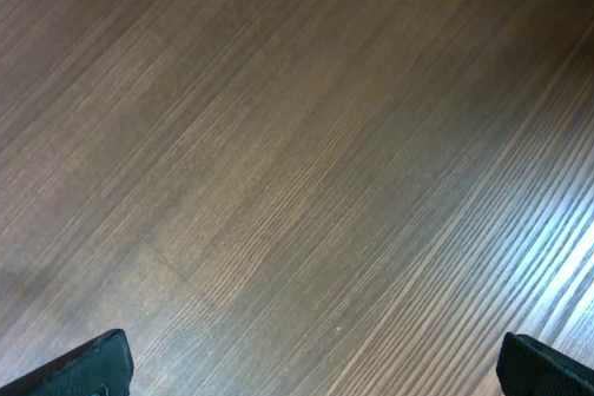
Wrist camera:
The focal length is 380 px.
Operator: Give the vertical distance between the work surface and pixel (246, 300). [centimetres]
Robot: 0.0
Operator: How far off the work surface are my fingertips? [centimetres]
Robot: 26.7
